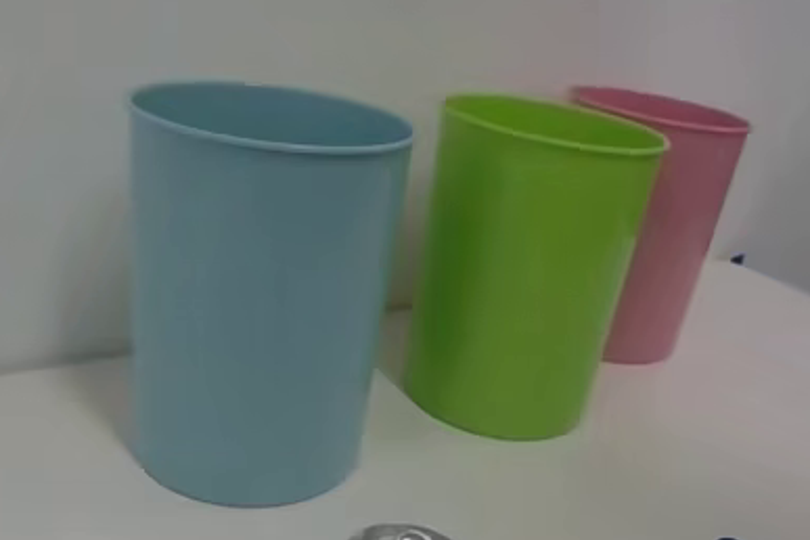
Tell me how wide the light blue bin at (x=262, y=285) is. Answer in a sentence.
The span of the light blue bin at (x=262, y=285) from edge to edge is 14.3 cm.
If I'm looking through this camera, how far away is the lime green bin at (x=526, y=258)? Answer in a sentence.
Relative to the camera, the lime green bin at (x=526, y=258) sits at a depth of 54.5 cm.
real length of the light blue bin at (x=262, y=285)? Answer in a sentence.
Along its longest axis, the light blue bin at (x=262, y=285) measures 26.4 cm.
